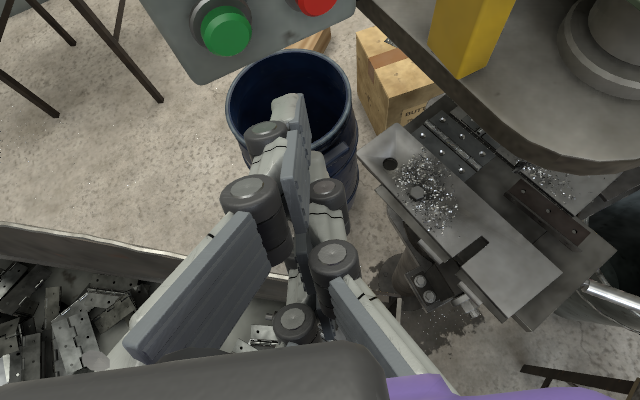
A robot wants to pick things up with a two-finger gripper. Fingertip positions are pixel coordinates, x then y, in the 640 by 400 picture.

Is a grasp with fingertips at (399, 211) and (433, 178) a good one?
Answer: Yes

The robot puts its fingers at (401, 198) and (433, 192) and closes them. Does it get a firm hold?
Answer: No

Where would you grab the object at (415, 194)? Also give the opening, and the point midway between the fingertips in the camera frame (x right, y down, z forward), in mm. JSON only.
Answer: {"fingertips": [[398, 187], [436, 201]], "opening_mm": 38, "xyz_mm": [94, -5, 342]}

